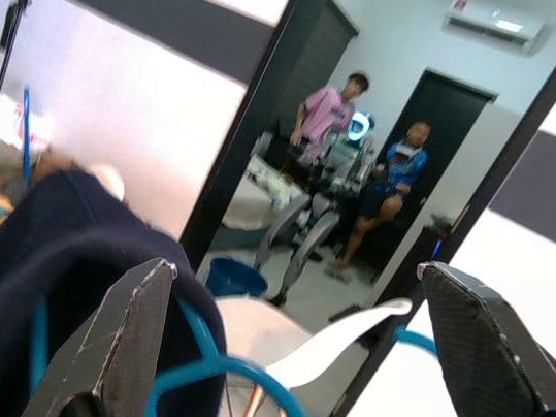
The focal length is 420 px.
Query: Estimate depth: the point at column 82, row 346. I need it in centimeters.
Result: Measured from the camera, the point at column 82, row 346 is 7.1 cm away.
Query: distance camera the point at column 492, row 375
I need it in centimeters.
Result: The camera is separated from the point at column 492, row 375 by 7.6 cm.
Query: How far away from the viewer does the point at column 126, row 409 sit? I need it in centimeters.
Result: From where the picture was taken, the point at column 126, row 409 is about 7.5 cm away.
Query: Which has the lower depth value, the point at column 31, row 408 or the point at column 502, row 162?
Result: Comparing how far the point at column 31, row 408 and the point at column 502, row 162 are from the camera, the nearer is the point at column 31, row 408.
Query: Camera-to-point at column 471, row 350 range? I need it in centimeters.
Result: The depth at the point at column 471, row 350 is 8.3 cm.
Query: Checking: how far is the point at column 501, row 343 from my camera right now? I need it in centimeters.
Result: The depth at the point at column 501, row 343 is 7.5 cm.
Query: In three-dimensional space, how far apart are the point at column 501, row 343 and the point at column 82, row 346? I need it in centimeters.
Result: The distance from the point at column 501, row 343 to the point at column 82, row 346 is 7.4 cm.
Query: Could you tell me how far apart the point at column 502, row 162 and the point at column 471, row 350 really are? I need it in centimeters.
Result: From the point at column 502, row 162 to the point at column 471, row 350 it is 110.8 cm.
